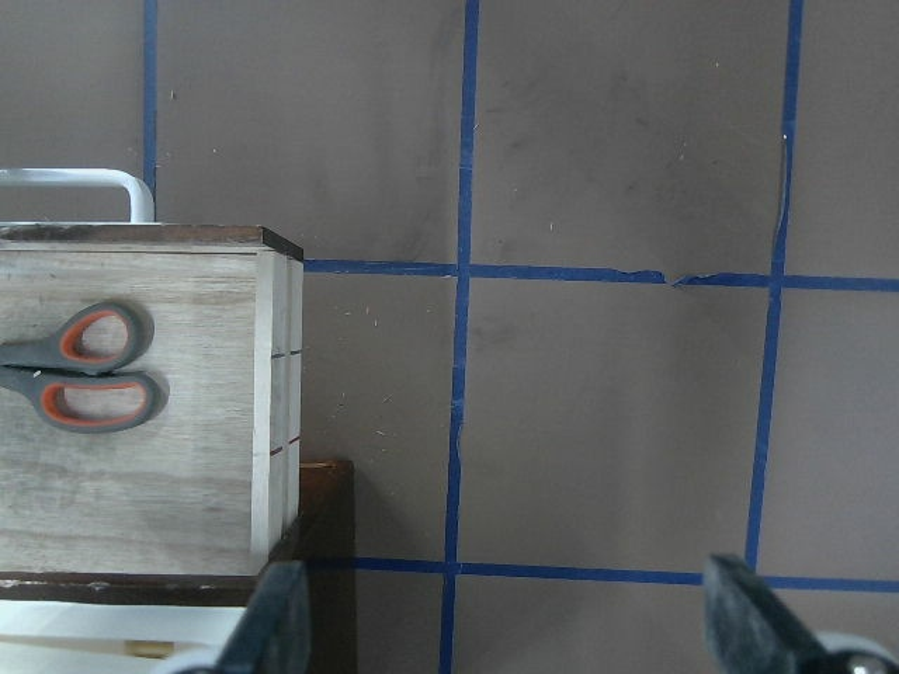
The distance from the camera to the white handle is 37.2 centimeters.
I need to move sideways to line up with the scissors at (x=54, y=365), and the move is 25.1 centimeters left.
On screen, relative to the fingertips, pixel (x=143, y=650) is lower.
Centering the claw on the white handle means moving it 26.7 centimeters left and 12.9 centimeters up.
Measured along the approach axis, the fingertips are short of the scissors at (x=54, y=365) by 22.7 centimeters.
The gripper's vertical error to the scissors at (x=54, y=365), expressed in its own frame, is 1.8 centimeters up.
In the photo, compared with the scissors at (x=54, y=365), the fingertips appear lower.
